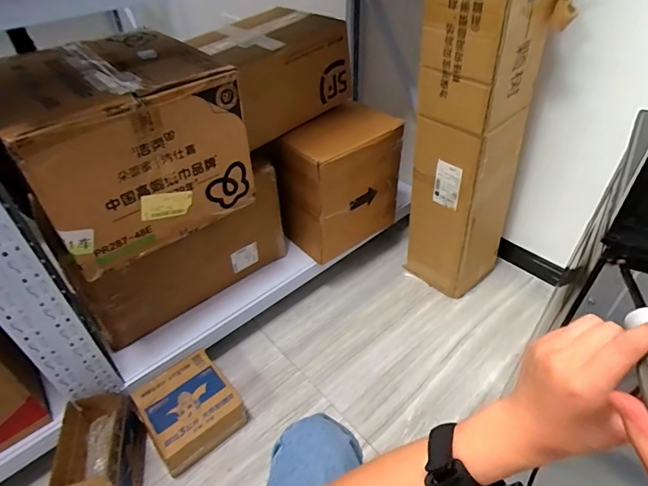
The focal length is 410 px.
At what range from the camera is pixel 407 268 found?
1500mm

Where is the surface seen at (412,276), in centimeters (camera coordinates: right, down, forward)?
(32.1, 12.1, 147.7)

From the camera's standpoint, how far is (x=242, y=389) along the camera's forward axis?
3.633ft

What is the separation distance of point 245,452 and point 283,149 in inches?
30.49

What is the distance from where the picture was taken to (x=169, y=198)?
2.656 feet

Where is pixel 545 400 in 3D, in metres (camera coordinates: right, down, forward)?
(0.152, 0.108, 0.280)

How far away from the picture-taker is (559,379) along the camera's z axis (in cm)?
26.8

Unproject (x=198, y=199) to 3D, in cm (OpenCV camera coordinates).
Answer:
(-26.5, -9.1, 86.0)

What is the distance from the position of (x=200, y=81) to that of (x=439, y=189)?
709 millimetres

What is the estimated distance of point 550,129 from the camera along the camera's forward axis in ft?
3.918

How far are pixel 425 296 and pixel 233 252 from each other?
659mm

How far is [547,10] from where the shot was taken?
885 mm

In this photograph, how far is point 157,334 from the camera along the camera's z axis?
3.621ft

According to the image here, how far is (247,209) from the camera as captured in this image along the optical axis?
3.607 feet

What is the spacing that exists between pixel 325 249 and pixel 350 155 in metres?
0.296

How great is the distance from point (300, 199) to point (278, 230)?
0.502ft

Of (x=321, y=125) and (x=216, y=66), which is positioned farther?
(x=321, y=125)

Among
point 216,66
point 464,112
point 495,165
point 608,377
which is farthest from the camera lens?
point 495,165

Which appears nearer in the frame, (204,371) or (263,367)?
(204,371)

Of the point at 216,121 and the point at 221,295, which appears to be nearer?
the point at 216,121

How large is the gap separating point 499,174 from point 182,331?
0.964 meters

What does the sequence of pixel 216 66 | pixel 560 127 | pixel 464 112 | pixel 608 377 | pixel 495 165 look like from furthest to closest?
1. pixel 560 127
2. pixel 495 165
3. pixel 464 112
4. pixel 216 66
5. pixel 608 377

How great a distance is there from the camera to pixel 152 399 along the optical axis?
1004 mm
